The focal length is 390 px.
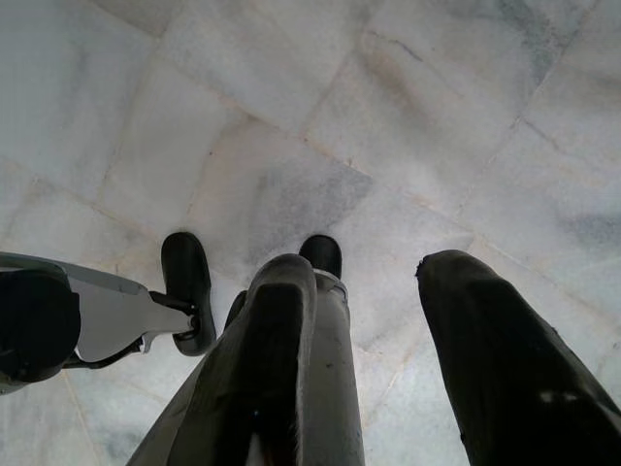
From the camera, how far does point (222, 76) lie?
24.95 inches

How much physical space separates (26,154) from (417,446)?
2.676 feet

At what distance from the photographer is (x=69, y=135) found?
2.156ft

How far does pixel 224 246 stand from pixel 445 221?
1.185ft

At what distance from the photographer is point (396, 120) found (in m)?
0.62

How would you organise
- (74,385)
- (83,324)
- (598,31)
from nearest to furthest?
(83,324)
(598,31)
(74,385)

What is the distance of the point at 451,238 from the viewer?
62.7 centimetres

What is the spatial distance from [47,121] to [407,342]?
2.287ft

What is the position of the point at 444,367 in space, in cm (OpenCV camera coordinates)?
(2.8, 2.9, 8.2)

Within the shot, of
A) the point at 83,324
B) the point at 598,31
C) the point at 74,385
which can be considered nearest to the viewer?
the point at 83,324

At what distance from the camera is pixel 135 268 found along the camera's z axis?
0.67 metres

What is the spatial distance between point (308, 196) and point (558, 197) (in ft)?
1.30

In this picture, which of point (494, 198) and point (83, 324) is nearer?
point (83, 324)

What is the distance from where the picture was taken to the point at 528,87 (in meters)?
0.61

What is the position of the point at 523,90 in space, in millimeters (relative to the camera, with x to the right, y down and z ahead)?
(333, -215, 612)

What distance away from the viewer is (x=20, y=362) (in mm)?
270

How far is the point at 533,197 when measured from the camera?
0.62 metres

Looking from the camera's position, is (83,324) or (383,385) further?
(383,385)

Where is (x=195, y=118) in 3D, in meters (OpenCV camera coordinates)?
(-0.188, -0.179, 0.643)

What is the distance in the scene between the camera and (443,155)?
24.51 inches

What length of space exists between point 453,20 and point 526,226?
0.34 metres

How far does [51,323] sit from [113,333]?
9.9cm
